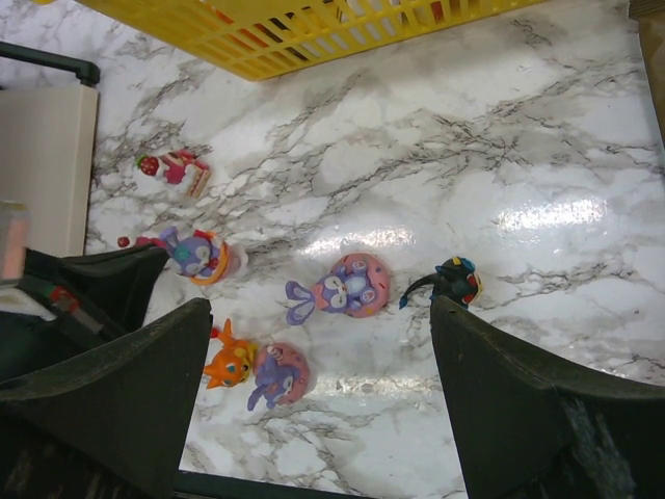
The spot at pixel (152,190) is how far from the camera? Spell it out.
fifty-one centimetres
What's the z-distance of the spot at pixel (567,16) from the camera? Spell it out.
thirty-four centimetres
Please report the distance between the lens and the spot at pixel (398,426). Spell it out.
thirty-nine centimetres
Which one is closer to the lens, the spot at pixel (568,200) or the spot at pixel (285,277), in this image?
the spot at pixel (568,200)
